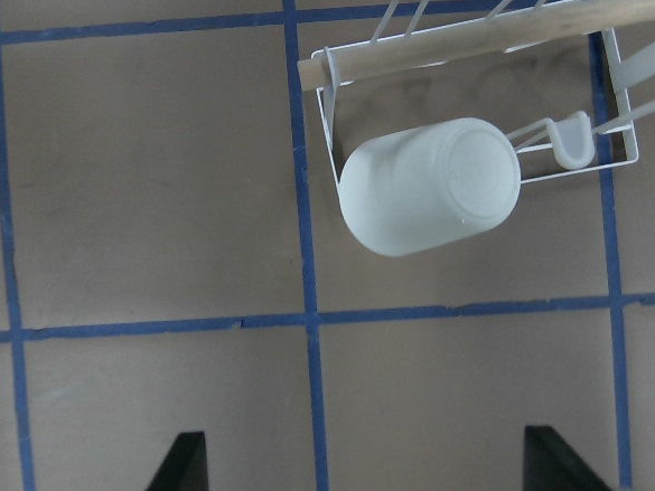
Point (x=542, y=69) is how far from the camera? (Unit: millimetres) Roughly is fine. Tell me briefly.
405 mm from the camera.
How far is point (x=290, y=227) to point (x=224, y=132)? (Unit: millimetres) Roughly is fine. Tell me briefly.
Around 91 mm.
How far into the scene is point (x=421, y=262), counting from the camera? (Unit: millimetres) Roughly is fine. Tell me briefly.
Somewhere near 409 mm.
